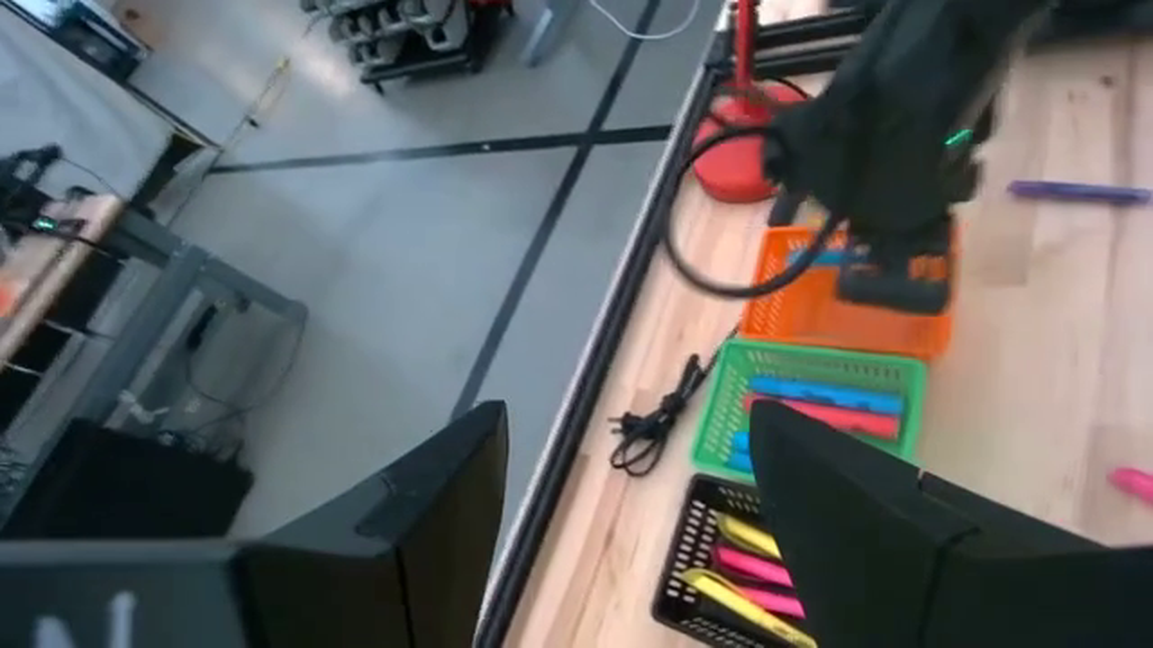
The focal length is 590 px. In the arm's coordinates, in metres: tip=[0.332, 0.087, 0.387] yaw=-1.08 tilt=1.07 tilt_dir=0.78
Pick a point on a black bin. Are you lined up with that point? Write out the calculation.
Black bin: at (723, 558)
Spot straight below the gripper: below the picture
Offset right in the picture: about -0.088 m
Offset up in the picture: about 0.082 m
Picture right, in the arm's axes = (cos(yaw), sin(yaw)) = (cos(-1.08), sin(-1.08)) = (0.471, -0.882)
Picture up, in the arm's axes = (-sin(yaw), cos(yaw)) = (0.882, 0.471)
Move = offset right * picture right + offset up * picture up = -0.088 * (0.471, -0.882) + 0.082 * (0.882, 0.471) = (0.031, 0.116) m
Target = tip + move = (0.332, 0.087) + (0.031, 0.116) = (0.363, 0.203) m
Length of the move = sqrt(0.031^2 + 0.116^2) = 0.120 m
Lined up (within 0.02 m)? 0.120 >= 0.02, so no
